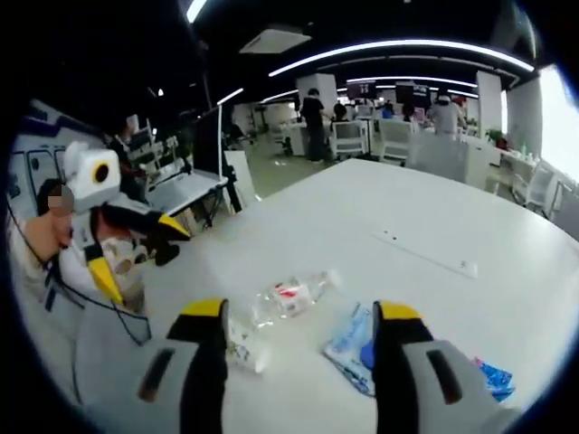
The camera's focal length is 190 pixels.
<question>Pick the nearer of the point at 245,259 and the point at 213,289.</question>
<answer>the point at 213,289</answer>
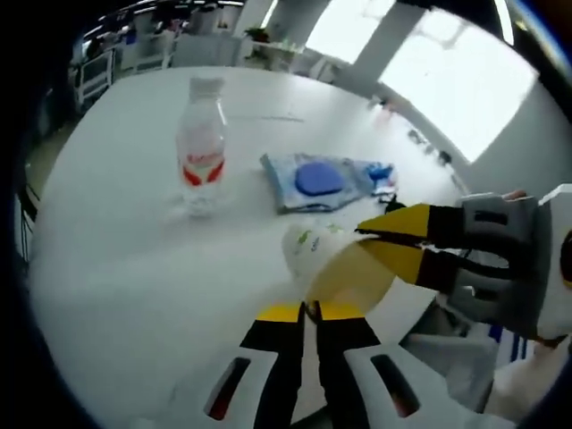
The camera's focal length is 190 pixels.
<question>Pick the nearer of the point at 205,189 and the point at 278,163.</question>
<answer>the point at 205,189</answer>
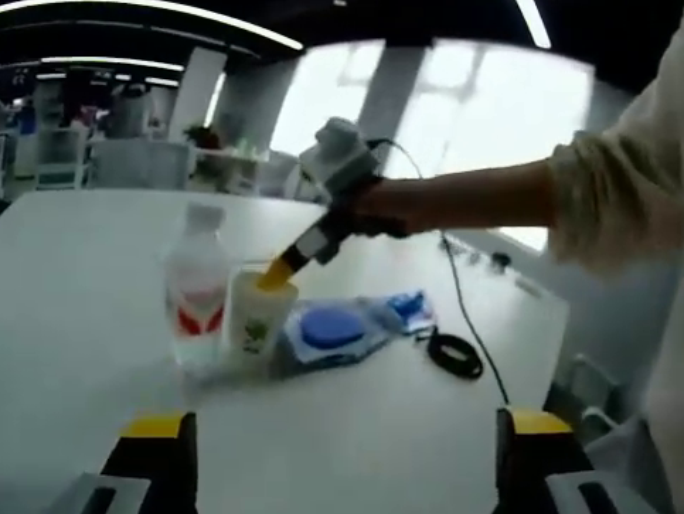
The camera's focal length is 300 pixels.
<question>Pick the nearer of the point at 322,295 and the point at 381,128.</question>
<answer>the point at 322,295</answer>
